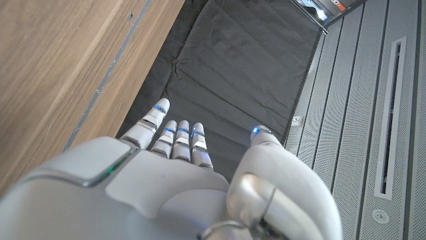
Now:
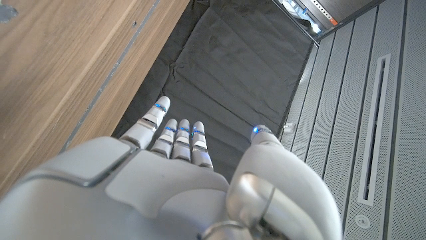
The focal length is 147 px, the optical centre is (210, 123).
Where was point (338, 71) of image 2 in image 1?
[348, 58]
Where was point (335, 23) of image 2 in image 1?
[342, 8]
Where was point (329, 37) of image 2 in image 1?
[336, 24]
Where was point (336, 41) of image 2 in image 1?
[345, 26]
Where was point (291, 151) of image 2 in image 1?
[300, 146]
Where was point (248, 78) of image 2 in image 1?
[254, 71]
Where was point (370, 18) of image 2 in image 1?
[381, 0]
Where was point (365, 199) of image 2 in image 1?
[383, 192]
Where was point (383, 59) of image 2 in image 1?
[398, 43]
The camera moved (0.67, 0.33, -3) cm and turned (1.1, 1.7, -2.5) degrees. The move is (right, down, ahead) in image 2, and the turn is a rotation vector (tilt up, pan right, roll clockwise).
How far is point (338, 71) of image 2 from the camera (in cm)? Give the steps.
In image 1: (348, 58)
Lens distortion: small, but non-square pixels can throw off triangulation
Depth by eye ≈ 169.3 cm
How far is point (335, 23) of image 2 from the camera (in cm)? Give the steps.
In image 1: (342, 8)
Lens distortion: small, but non-square pixels can throw off triangulation
Depth by eye ≈ 192.7 cm
